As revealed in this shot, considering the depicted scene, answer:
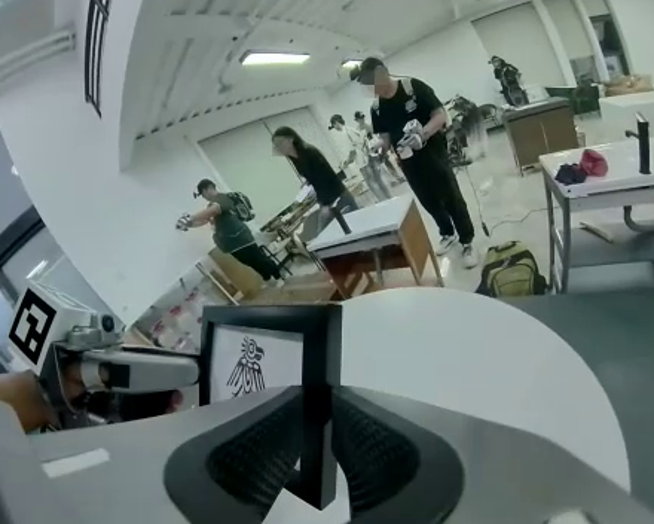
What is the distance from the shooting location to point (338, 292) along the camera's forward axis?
200.5 cm

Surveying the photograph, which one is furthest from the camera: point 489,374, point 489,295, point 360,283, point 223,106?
point 223,106

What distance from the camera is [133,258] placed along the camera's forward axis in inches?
90.97

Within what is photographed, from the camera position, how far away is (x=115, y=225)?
218.2 cm

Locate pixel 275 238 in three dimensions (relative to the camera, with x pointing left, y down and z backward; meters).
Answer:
(0.897, -0.408, -3.856)

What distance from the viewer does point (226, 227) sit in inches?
104.42

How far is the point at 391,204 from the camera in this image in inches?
50.37

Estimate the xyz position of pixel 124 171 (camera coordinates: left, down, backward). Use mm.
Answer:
(2722, -1260, -2277)

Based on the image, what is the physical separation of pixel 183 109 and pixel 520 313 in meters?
3.954

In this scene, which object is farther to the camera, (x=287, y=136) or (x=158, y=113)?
(x=158, y=113)

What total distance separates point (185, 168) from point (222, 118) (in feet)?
4.280

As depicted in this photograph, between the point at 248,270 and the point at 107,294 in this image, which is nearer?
the point at 107,294

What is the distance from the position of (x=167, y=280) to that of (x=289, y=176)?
3141mm

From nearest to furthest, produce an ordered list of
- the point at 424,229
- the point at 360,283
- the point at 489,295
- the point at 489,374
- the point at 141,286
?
the point at 489,374, the point at 489,295, the point at 424,229, the point at 360,283, the point at 141,286

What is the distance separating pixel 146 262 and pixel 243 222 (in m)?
1.404

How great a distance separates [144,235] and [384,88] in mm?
3118

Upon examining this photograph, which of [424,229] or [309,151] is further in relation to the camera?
[309,151]

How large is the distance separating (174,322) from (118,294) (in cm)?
89.9

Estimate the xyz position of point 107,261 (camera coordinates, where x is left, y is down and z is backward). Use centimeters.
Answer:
(271.5, -4.1, -208.5)

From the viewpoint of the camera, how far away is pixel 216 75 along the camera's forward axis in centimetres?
228.0

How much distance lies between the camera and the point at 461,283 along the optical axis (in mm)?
1530

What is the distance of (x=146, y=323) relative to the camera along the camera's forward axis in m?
2.071

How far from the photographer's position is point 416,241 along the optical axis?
122.1cm
